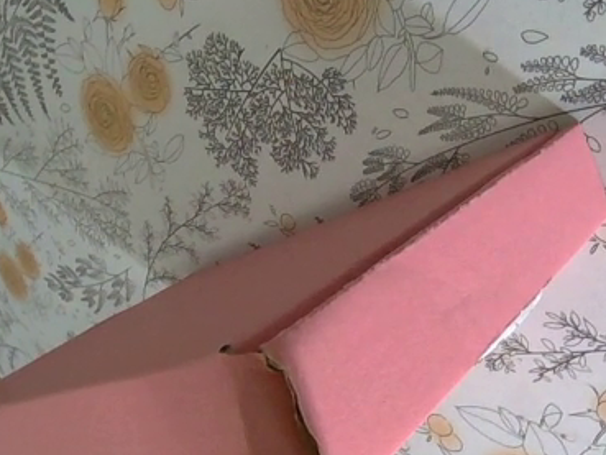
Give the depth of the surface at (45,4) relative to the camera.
31.2 centimetres from the camera.
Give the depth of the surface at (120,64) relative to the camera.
29.3 centimetres from the camera.
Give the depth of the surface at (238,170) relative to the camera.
26.9 centimetres from the camera.
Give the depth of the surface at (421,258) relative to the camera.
12.3 centimetres from the camera.
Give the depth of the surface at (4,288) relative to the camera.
48.7 centimetres from the camera.
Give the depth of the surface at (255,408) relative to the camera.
9.8 centimetres from the camera.
